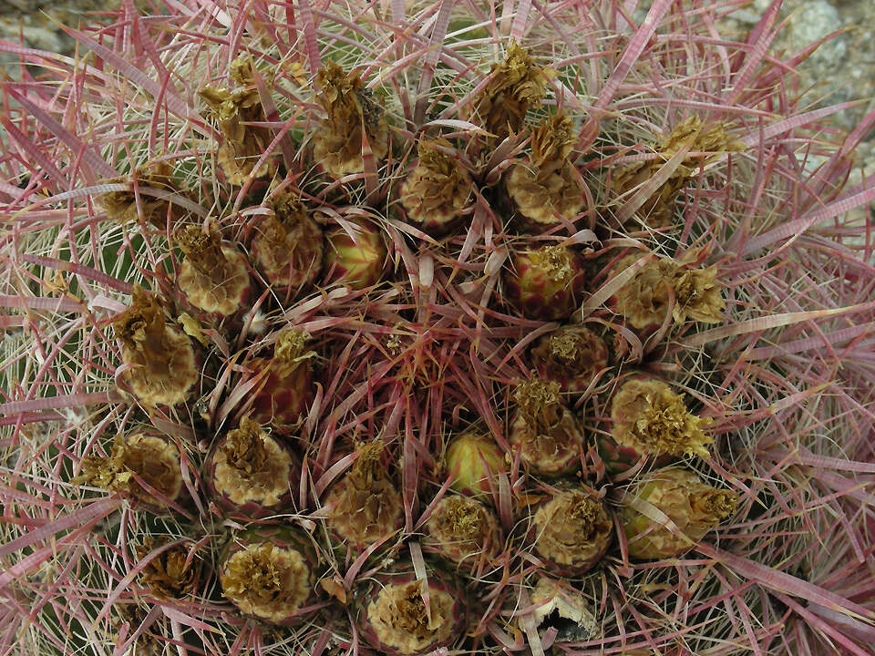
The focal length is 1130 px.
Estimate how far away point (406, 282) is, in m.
0.364
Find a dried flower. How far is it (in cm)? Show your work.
Pixel: (241, 126)
Edge pixels: (231, 62), (245, 180)
Size in pixels = sqrt((245 - 231)^2 + (180 - 62)^2) = 119 px
Real size ≈ 3.8 cm
Distance = focal length * real size / size in pixels = 1130 * 3.8 / 119 = 36.1 cm
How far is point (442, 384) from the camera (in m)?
0.361
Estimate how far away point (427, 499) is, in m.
0.368
